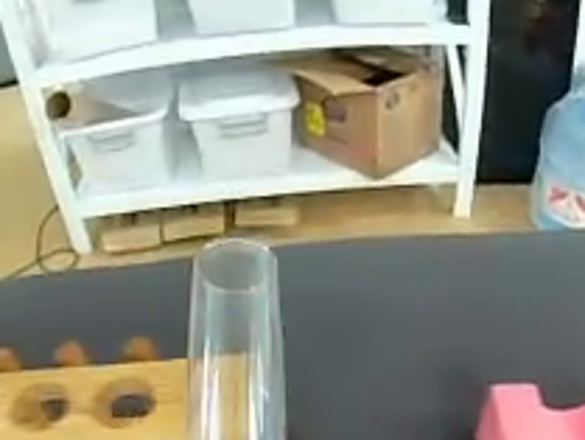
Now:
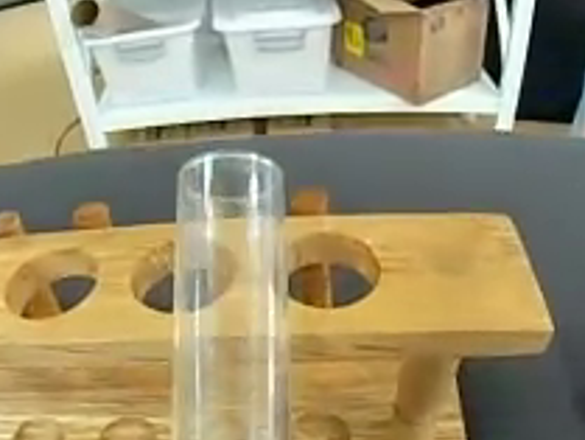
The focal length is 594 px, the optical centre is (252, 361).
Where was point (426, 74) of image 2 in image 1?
[384, 149]
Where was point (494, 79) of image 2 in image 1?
[452, 146]
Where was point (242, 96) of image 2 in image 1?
[211, 181]
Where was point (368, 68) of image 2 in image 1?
[329, 147]
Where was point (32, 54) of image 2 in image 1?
[14, 139]
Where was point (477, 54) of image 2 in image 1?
[434, 123]
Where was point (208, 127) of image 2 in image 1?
[181, 211]
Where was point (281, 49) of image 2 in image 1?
[245, 133]
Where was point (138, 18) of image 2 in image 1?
[110, 107]
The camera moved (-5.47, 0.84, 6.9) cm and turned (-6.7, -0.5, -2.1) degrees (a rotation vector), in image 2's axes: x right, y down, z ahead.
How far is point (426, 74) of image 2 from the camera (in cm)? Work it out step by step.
In image 1: (384, 149)
Lens distortion: too large to triangulate
Depth ≈ 131.2 cm
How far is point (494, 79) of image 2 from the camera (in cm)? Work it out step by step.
In image 1: (452, 146)
Lens distortion: too large to triangulate
Depth ≈ 148.1 cm
